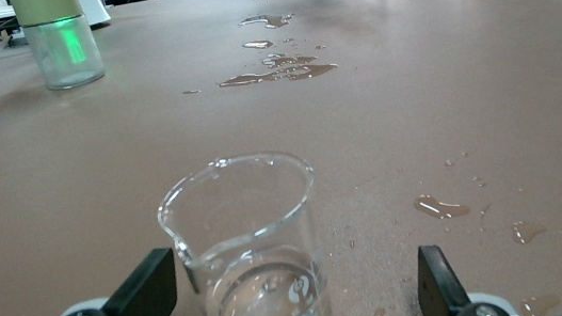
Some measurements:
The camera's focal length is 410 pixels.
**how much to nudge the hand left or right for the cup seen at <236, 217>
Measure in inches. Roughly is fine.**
Left 1 inch

